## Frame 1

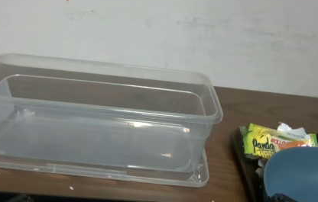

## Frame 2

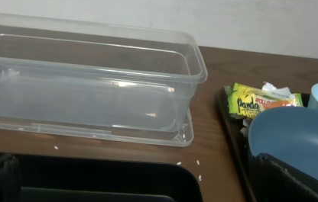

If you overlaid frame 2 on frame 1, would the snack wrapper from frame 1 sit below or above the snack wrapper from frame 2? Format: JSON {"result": "below"}
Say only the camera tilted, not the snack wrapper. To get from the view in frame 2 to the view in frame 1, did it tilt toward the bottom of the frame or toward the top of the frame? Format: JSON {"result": "toward the top of the frame"}
